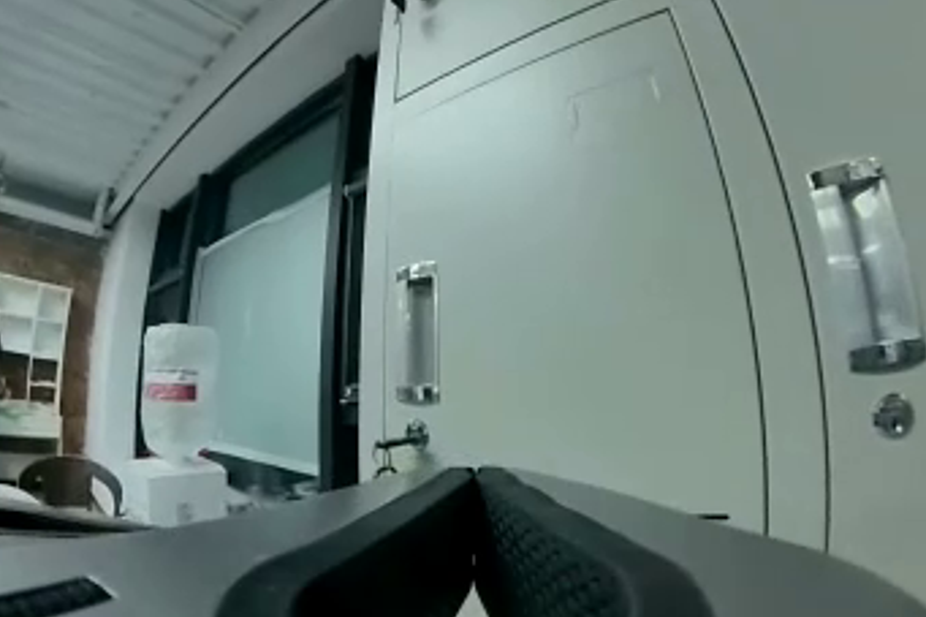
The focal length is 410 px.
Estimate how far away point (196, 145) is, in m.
2.429
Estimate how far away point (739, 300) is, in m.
0.196
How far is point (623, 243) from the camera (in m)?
0.239
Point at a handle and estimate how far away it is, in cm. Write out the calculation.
Position in the image: (419, 281)
Edge pixels: (416, 265), (416, 403)
Apparent size = 403 - 265 = 138 px
Physical size ~ 10.8 cm
Depth = focal length * physical size / apparent size = 410 * 10.8 / 138 = 32.1 cm
